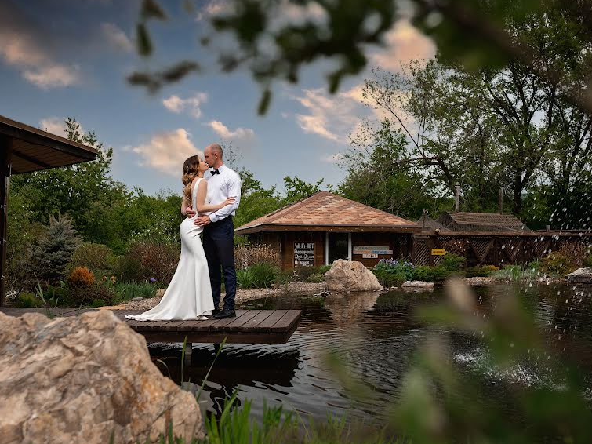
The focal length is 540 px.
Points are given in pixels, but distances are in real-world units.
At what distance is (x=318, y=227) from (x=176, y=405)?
2210cm

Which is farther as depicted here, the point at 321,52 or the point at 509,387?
the point at 509,387

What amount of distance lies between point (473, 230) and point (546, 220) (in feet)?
27.3

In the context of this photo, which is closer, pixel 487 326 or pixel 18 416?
pixel 487 326

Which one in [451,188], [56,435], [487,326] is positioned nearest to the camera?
[487,326]

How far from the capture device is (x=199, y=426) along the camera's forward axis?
9.32ft

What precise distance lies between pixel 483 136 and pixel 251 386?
31.4 metres

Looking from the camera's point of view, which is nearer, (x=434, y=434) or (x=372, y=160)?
(x=434, y=434)

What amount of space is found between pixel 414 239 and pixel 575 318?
14.7m

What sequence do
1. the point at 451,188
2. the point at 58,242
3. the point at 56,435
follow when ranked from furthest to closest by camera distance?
1. the point at 451,188
2. the point at 58,242
3. the point at 56,435

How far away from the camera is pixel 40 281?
1300 centimetres

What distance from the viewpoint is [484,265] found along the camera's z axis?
2619 centimetres

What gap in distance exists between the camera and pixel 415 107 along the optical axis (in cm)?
3523

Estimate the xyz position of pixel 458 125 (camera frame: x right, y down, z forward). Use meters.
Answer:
(10.31, -6.15, 33.74)

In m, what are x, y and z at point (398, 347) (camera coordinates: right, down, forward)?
(1.44, 1.76, 7.49)

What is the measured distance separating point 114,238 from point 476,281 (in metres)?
18.6

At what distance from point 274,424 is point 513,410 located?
2919 millimetres

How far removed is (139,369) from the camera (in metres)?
2.78

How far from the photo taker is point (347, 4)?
2.76 ft

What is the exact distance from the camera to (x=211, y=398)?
5.04 m

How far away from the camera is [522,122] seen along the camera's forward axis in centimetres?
3307

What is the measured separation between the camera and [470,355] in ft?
23.2

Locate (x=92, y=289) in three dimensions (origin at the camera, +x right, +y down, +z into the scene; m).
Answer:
(-4.42, 1.48, 11.88)
